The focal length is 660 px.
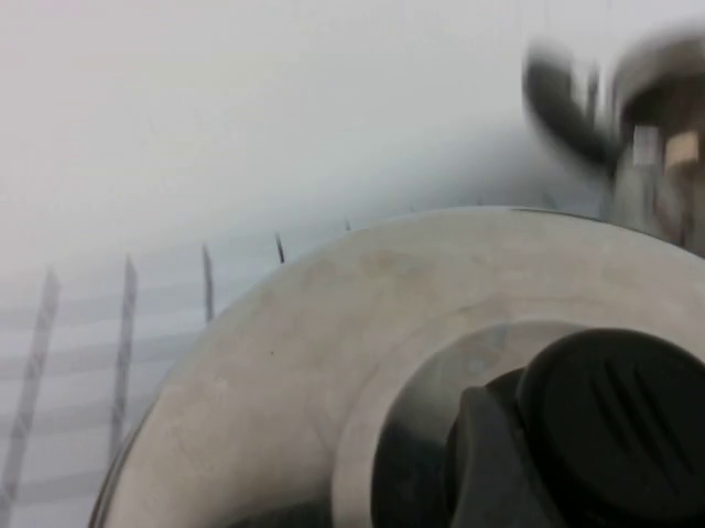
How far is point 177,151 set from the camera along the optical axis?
0.447 m

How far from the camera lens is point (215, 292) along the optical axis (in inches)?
18.58

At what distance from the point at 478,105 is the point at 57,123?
278mm

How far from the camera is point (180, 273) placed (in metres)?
0.489

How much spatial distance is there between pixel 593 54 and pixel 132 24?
30.0cm

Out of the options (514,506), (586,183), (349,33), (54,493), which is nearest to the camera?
(514,506)

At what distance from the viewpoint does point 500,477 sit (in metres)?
0.082

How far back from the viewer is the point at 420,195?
1.631ft

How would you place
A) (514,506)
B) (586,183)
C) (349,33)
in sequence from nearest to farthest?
(514,506), (349,33), (586,183)

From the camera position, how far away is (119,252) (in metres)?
0.485

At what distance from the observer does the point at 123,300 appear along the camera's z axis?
0.468 m

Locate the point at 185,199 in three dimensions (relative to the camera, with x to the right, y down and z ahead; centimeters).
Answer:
(-11.4, -5.2, 46.7)

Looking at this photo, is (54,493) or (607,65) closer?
(54,493)

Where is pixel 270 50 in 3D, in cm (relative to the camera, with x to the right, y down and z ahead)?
(-4.8, -13.9, 41.6)

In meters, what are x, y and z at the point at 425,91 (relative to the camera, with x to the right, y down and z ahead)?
(0.053, -0.123, 0.452)

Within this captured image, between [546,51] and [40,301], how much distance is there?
389mm

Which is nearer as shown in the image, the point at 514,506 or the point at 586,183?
the point at 514,506

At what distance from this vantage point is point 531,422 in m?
0.111

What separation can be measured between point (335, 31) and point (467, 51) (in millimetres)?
90

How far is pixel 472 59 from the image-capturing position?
1.456ft

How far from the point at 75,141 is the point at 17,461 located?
0.655ft

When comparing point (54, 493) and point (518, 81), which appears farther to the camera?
point (518, 81)

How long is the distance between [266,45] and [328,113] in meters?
0.062
